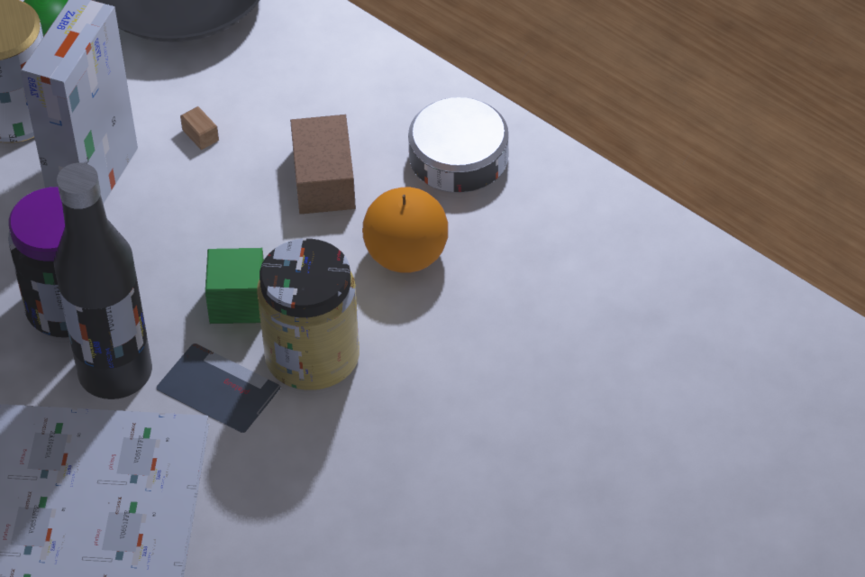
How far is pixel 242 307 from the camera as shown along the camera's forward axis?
2.008 metres

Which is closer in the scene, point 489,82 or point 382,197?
point 382,197

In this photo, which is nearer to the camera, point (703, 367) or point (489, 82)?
point (703, 367)

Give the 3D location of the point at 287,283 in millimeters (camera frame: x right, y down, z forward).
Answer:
(-111, -4, 1912)

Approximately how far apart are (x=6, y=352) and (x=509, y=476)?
1.386 feet

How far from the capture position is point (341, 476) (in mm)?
1929

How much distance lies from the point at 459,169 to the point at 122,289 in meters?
0.337

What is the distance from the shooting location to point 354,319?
1.948 metres

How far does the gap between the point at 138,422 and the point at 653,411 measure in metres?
0.404

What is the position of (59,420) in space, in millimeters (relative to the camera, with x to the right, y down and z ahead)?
(-292, 103, 1953)

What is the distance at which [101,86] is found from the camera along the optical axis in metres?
2.034

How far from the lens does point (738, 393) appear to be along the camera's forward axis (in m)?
1.972

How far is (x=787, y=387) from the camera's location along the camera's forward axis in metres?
1.975

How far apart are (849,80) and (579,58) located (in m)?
0.360

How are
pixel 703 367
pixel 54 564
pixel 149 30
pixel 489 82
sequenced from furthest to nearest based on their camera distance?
pixel 489 82 > pixel 149 30 > pixel 703 367 > pixel 54 564

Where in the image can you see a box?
[323, 164]

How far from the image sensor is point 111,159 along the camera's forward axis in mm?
2097

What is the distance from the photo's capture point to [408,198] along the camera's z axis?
2.020 meters
